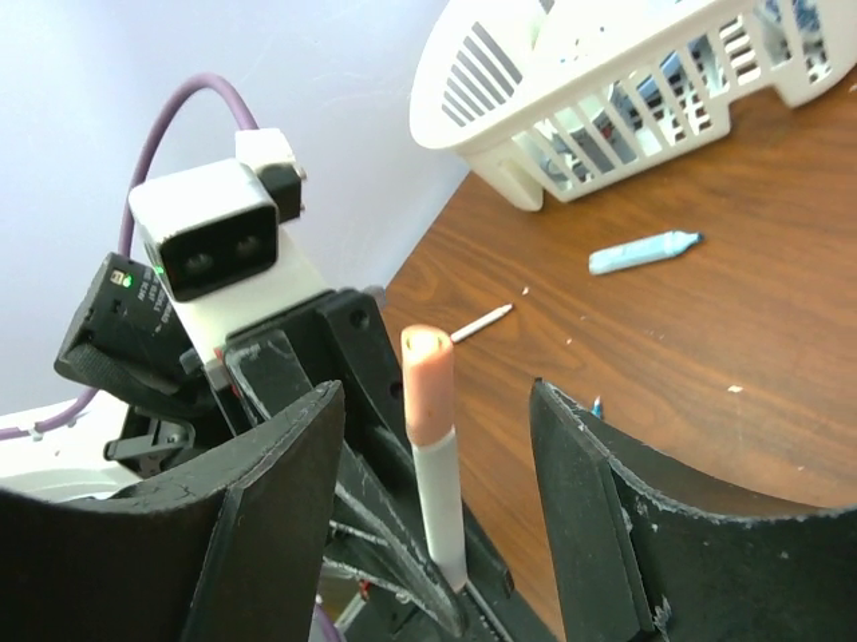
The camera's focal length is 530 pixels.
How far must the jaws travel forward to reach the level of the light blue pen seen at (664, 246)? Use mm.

264

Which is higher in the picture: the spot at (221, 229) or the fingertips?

the spot at (221, 229)

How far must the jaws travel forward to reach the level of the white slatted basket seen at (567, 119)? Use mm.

354

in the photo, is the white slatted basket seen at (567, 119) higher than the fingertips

yes

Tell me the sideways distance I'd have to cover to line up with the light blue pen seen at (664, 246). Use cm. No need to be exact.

20 right

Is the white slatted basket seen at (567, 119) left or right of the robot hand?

right

